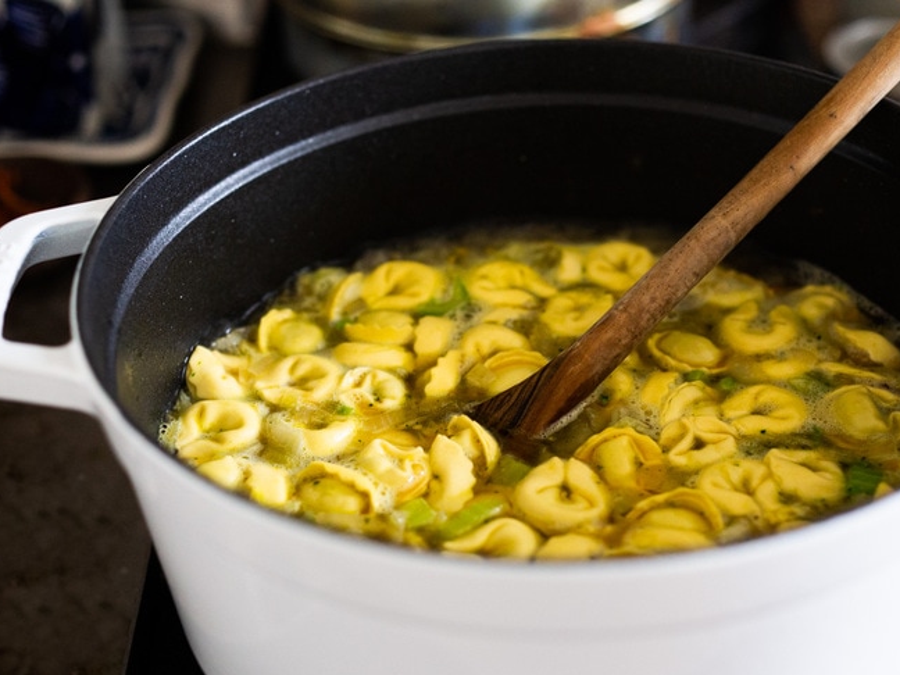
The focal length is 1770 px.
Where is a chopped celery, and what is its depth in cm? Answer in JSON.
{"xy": [470, 517], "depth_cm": 46.7}
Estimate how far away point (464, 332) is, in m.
0.545
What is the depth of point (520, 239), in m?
0.586
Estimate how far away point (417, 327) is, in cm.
54.2
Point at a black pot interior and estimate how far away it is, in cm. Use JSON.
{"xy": [563, 172], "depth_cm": 57.4}
